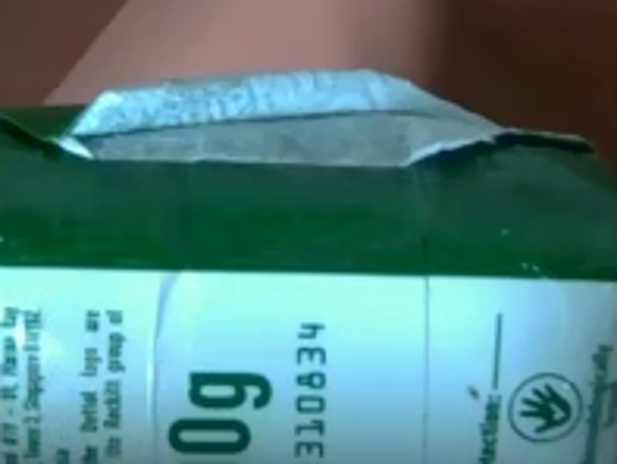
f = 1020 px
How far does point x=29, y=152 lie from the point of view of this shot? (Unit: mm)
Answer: ~73 mm
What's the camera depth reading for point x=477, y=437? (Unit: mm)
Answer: ~63 mm
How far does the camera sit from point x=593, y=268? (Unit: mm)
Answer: ~60 mm
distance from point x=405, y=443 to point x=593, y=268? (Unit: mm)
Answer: ~15 mm
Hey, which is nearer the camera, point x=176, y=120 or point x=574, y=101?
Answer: point x=176, y=120
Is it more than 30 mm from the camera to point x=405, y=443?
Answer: yes
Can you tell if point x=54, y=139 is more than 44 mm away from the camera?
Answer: yes
